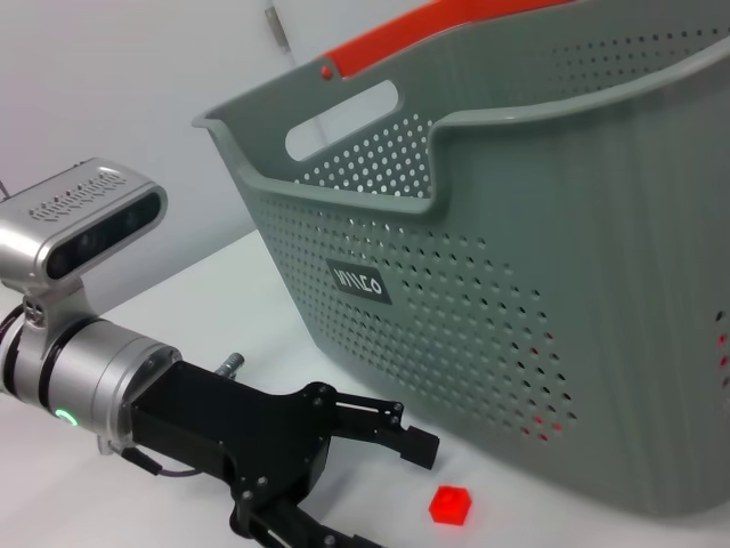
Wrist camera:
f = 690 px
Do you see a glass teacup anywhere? No.
how far the spot at pixel (495, 466) from the spot at pixel (394, 453)
Measure in inches. Looks like 2.5 in.
